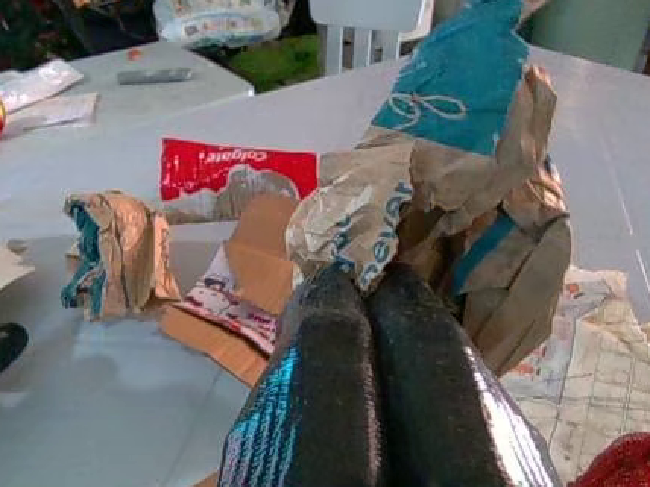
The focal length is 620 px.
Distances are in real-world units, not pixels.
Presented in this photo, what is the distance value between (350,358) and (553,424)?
22.5 centimetres

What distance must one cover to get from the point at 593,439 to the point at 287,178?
0.753 feet

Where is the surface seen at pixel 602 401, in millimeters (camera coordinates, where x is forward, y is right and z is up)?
(267, 117, -67)

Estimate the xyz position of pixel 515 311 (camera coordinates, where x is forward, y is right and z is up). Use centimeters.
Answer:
(11.6, 3.5, -1.3)

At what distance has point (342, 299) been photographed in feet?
0.270

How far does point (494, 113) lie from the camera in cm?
10.3

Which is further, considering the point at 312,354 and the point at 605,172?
the point at 605,172

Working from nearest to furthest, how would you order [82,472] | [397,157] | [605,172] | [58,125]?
[397,157]
[82,472]
[605,172]
[58,125]

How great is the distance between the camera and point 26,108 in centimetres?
122.9

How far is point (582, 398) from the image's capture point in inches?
10.67

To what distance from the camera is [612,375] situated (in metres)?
0.272

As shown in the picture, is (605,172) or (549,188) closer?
(549,188)

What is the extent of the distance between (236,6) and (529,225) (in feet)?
5.679

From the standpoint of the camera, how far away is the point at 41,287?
35.1 centimetres

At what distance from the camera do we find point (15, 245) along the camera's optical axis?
1.240 feet

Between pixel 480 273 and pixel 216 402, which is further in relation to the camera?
pixel 216 402

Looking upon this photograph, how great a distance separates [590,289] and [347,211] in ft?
0.764

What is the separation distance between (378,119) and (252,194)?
0.292m

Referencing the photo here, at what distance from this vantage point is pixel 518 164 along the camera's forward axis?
0.107 meters

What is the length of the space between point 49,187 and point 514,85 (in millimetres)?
417

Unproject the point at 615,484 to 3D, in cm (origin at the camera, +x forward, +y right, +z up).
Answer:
(21.1, 9.7, -8.1)

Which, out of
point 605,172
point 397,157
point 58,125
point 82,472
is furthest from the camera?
point 58,125

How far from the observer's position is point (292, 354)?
0.220 feet
